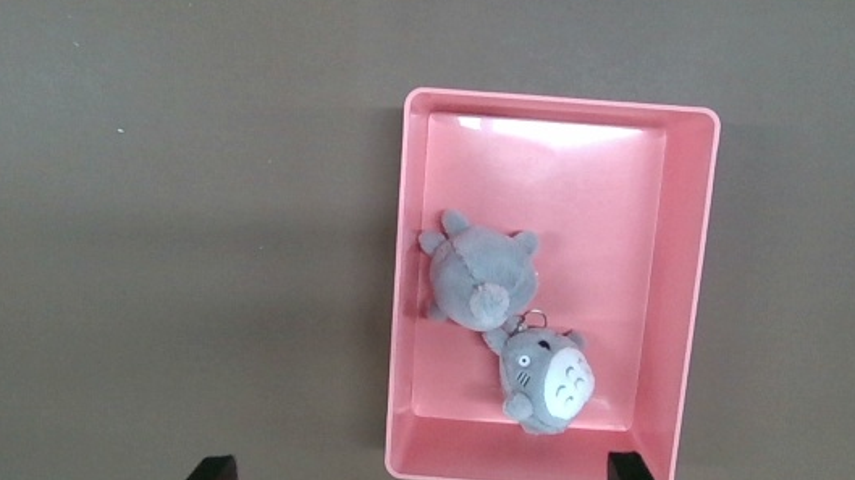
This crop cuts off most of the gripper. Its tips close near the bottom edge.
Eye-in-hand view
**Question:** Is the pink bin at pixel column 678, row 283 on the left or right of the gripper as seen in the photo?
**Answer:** right

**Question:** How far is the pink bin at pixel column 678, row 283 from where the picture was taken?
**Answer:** 523 millimeters

